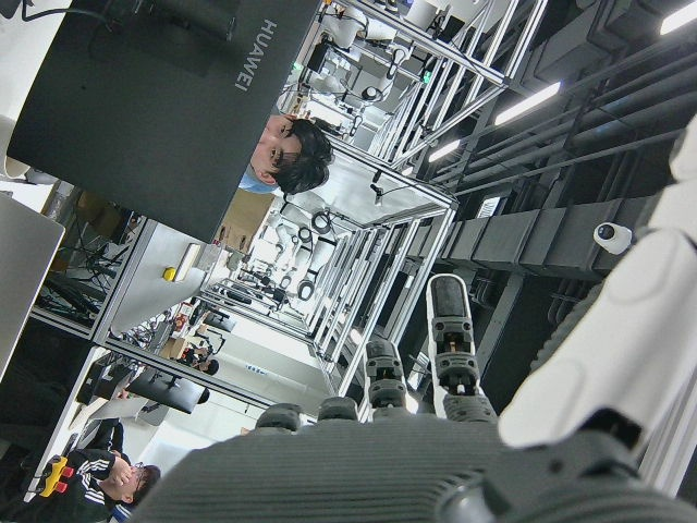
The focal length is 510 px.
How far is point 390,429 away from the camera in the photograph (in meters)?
0.088

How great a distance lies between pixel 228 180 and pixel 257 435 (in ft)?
2.134

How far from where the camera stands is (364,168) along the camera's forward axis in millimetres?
2274

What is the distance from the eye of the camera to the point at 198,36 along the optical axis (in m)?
0.696

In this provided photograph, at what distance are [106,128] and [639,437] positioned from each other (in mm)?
763

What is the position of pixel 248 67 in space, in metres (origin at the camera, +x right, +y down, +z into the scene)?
(-0.140, -0.275, 0.700)

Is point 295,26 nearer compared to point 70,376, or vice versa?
point 295,26

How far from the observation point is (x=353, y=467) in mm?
79

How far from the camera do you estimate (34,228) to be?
2.427ft

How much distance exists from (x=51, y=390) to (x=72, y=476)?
51.6 centimetres

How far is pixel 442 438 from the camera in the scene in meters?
0.085

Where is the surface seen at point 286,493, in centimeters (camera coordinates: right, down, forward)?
(-0.9, 3.4, 7.5)

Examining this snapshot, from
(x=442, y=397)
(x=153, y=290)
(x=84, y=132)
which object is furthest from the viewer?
(x=153, y=290)

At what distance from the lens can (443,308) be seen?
207 millimetres

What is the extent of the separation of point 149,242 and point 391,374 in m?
2.060

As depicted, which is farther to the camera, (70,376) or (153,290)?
(153,290)

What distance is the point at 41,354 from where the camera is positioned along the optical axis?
2.052m

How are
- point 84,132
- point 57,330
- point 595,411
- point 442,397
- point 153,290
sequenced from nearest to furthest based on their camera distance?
point 595,411 < point 442,397 < point 84,132 < point 57,330 < point 153,290

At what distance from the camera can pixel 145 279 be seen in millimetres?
2295

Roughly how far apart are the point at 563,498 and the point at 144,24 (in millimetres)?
793

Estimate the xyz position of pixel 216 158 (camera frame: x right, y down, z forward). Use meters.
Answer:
(-0.185, -0.148, 0.699)

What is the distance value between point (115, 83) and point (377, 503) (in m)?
0.759
